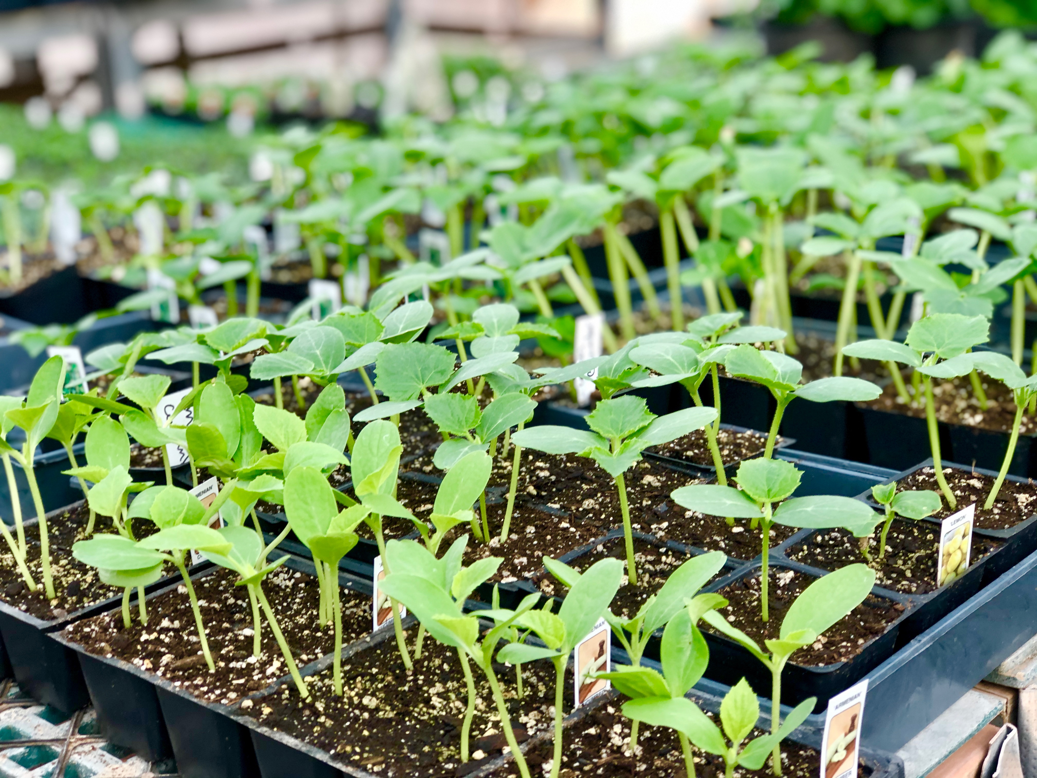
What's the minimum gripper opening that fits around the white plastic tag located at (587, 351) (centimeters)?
I'd estimate 1.6 centimeters.
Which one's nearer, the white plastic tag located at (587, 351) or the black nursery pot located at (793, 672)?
The black nursery pot is nearer the lens.
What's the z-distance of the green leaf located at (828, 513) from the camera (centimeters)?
Roughly 61.2 centimeters from the viewpoint.
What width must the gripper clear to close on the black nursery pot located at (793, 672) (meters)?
Close to 0.068 meters.
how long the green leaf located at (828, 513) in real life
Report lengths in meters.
About 0.040 meters.
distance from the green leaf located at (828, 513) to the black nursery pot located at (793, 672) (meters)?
Somewhere around 0.063 meters.
